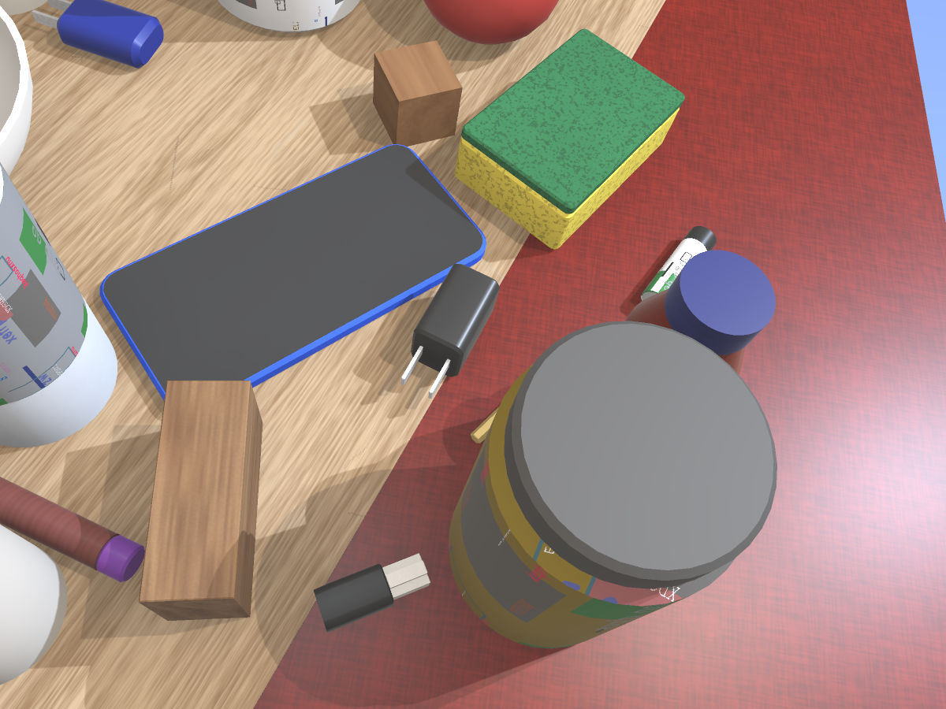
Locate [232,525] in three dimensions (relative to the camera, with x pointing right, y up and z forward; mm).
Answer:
(-79, -56, 250)

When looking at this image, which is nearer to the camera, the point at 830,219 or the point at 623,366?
the point at 623,366

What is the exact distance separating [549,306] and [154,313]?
17.4 centimetres

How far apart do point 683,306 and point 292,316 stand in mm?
172

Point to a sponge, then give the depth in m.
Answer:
[566,136], 0.358 m

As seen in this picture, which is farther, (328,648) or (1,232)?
(328,648)

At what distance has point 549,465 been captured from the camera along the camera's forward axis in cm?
18.5

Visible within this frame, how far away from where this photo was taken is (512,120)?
35.8 cm

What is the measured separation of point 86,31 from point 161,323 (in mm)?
167

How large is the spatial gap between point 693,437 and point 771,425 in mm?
170

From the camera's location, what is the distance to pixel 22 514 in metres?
0.27

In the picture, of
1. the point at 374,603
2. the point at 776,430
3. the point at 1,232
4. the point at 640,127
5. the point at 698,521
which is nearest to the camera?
the point at 698,521

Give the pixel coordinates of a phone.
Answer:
(292,272)

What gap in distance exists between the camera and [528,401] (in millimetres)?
192

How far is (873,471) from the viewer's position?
0.34 m

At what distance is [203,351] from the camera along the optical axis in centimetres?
31.3

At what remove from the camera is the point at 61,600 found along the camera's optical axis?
266 mm

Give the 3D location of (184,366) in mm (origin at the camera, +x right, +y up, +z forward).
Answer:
(-117, -5, 309)

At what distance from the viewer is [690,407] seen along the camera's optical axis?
19.8 centimetres
